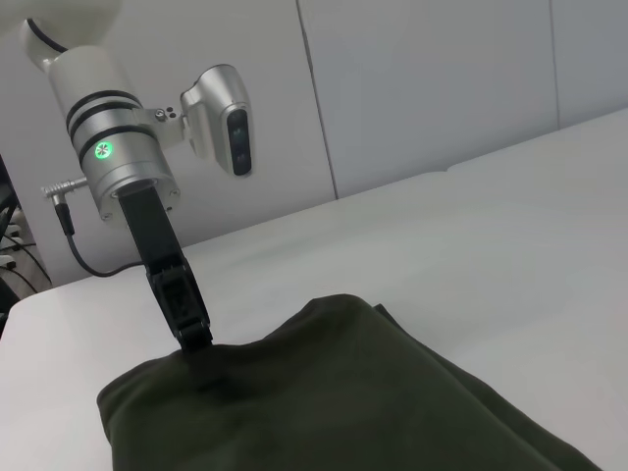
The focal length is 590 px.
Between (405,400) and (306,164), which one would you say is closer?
(405,400)

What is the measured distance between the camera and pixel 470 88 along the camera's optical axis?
0.889 meters

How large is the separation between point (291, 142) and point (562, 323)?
49.6 cm

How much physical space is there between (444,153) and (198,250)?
1.308ft

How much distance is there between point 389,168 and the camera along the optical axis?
2.901ft

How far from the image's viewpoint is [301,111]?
2.695 feet

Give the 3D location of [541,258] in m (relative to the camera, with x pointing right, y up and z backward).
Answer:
(0.196, -0.018, -0.530)

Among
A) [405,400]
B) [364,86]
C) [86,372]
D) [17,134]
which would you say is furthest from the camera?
[364,86]

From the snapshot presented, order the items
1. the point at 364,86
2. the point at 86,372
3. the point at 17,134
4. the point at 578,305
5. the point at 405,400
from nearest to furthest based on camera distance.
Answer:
the point at 405,400 < the point at 578,305 < the point at 86,372 < the point at 17,134 < the point at 364,86

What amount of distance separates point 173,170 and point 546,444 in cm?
60.3

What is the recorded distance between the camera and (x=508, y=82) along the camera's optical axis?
2.970ft

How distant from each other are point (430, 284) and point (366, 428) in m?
0.202

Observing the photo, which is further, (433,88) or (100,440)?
(433,88)

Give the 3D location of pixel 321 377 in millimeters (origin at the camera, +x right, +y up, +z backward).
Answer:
(1, -97, -411)

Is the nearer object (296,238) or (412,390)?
(412,390)

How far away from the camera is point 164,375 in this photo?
0.427 m

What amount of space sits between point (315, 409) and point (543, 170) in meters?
0.525

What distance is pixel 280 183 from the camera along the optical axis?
840 millimetres

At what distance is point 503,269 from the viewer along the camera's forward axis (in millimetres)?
527

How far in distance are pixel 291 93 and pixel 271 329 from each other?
1.319 ft

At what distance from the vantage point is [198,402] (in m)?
0.406

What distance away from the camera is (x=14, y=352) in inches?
23.07

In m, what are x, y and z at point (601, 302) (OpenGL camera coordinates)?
(0.207, -0.048, -0.440)
